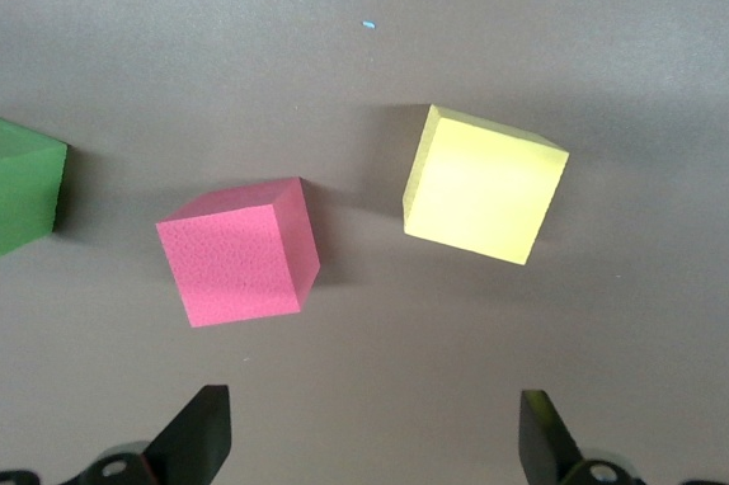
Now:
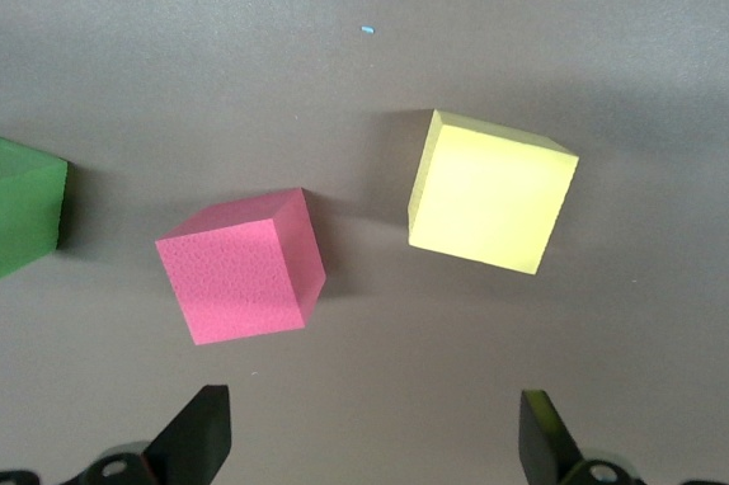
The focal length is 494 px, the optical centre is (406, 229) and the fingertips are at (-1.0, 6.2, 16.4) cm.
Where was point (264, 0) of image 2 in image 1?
out of view
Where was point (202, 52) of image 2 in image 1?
[206, 41]
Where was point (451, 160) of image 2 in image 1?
[447, 153]
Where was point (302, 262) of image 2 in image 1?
[299, 248]
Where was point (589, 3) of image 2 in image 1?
[582, 7]
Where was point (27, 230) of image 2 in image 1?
[24, 211]
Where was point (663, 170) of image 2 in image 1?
[648, 170]
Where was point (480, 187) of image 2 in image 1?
[474, 179]
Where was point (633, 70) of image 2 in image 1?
[622, 73]
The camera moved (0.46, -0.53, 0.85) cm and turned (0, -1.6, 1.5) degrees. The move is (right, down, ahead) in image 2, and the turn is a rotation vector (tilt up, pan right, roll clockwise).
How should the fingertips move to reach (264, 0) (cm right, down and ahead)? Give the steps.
Same point in image 1: out of view, so can't triangulate
Depth ≈ 25.3 cm
Right of the camera = (x - centre x) · depth / focal length = (264 - 406) · 25.3 / 494 = -7.3 cm
Down from the camera = (y - centre y) · depth / focal length = (0 - 229) · 25.3 / 494 = -11.7 cm
Offset = (right, down, depth) - fingertips = (-7.3, -11.7, 25.3) - (-1.0, 6.2, 16.4) = (-6.3, -17.9, 8.9) cm
Between the fingers? no
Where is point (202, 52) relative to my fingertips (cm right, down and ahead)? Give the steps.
Same point in image 1: (206, 41)
Lens distortion: small
With the camera's turn undone = (206, 41) rotated by (0, 1.6, -1.5) degrees = (217, 48)
Parallax in x = 217 - 202 = 15 px
Pixels from centre = 217 - 406 = -189 px
Depth = (focal length · move right - pixels from centre · move ahead) / parallax = (494 · 0.46 - (-189) · 0.85) / 15 = (227.24 - (-160.65)) / 15 = 387.89 / 15 = 25.9 cm
Right of the camera = (x - centre x) · depth / focal length = (202 - 406) · 25.9 / 494 = -10.7 cm
Down from the camera = (y - centre y) · depth / focal length = (52 - 229) · 25.9 / 494 = -9.3 cm
Offset = (right, down, depth) - fingertips = (-10.7, -9.3, 25.9) - (-1.0, 6.2, 16.4) = (-9.7, -15.5, 9.5) cm
Between the fingers? no
